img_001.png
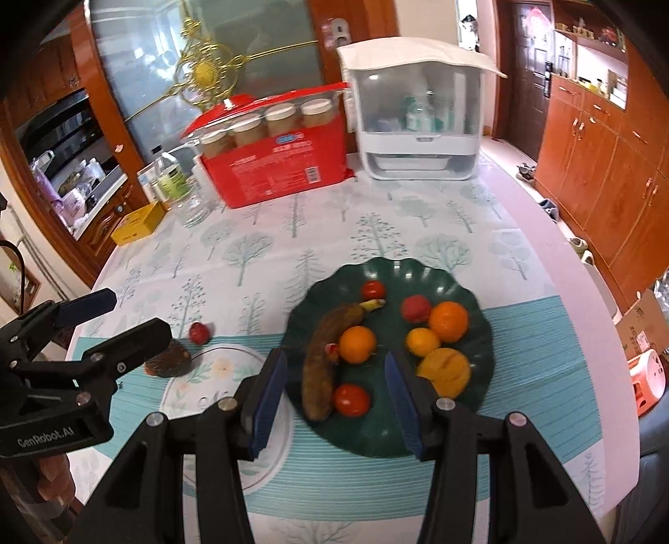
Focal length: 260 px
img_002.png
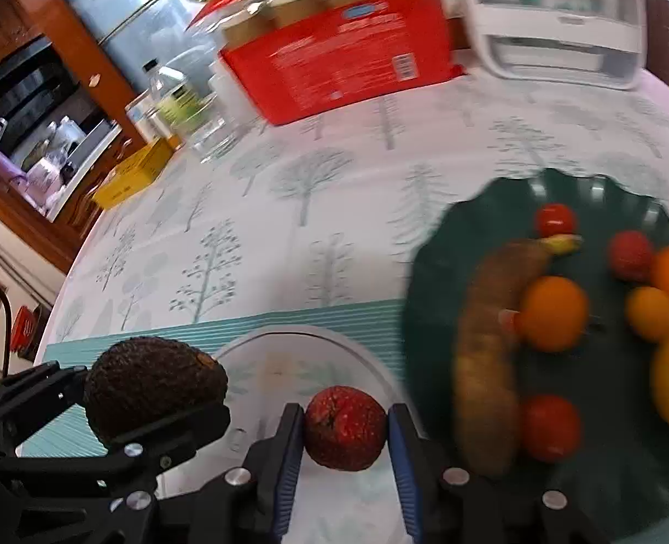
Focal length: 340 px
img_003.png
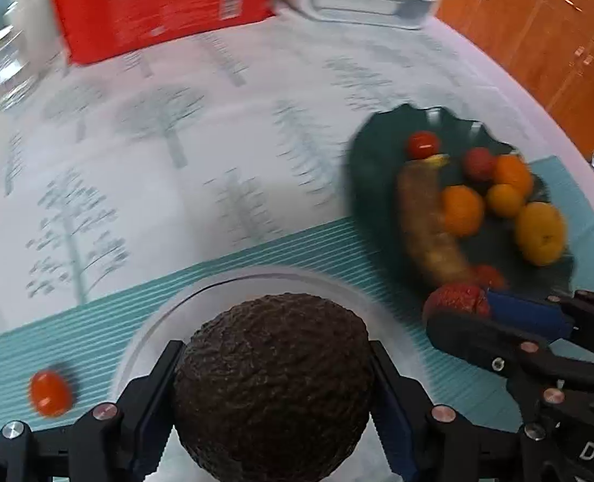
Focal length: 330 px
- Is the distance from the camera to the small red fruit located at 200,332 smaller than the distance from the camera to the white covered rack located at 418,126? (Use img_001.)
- Yes.
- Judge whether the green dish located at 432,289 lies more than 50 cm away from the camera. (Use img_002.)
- No.
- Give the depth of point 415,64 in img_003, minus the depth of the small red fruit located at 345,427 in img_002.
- 30.4 cm.
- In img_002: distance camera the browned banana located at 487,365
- 13.8 cm.
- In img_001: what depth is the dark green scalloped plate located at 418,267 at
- 32.0 cm.
